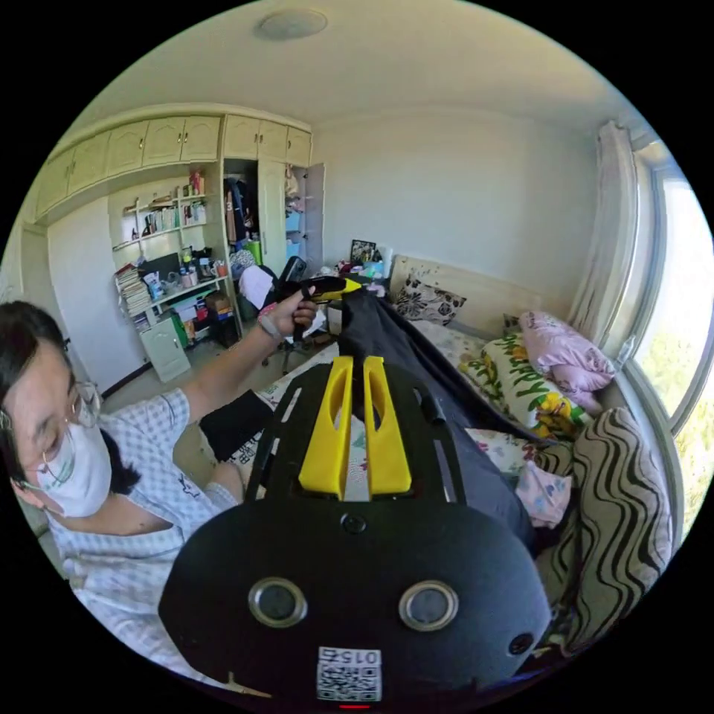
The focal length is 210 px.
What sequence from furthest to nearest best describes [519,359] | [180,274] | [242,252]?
[242,252]
[180,274]
[519,359]

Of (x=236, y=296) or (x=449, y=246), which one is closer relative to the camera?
(x=449, y=246)

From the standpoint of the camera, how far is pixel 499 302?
1.803 m

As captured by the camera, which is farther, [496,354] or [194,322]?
[194,322]

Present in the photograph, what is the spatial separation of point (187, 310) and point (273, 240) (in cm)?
143.0

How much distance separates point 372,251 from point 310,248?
1.161 meters

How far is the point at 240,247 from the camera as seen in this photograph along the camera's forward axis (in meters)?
2.139

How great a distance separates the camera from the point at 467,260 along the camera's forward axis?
6.108 feet

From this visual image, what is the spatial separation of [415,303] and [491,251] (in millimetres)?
970

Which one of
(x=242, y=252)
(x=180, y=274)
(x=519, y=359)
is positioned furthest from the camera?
(x=242, y=252)

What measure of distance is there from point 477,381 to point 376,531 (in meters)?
1.604

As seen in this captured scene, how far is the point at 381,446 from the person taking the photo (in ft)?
0.232

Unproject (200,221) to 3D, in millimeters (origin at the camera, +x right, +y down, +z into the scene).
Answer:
(-1981, -1752, 1799)

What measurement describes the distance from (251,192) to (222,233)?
73.2cm

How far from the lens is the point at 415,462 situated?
65 millimetres

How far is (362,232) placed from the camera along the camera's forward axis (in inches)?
93.21

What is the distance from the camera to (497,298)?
1799mm

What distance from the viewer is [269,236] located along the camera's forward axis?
229.2cm

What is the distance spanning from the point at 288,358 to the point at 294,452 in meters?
2.299

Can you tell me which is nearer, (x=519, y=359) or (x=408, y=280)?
(x=519, y=359)

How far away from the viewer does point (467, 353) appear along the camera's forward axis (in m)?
1.747

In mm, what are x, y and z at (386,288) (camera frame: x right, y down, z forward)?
(318, -886, 2408)

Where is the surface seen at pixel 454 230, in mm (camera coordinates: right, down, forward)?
(972, -1359, 1782)
